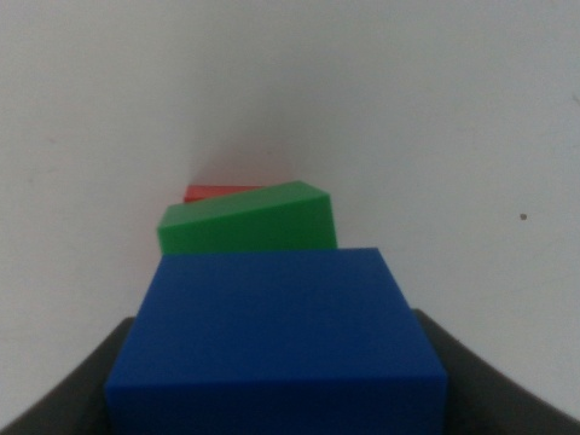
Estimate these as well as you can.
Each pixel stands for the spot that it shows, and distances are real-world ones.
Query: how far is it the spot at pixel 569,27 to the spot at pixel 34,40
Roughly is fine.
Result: 239 mm
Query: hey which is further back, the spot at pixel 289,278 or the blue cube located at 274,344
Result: the spot at pixel 289,278
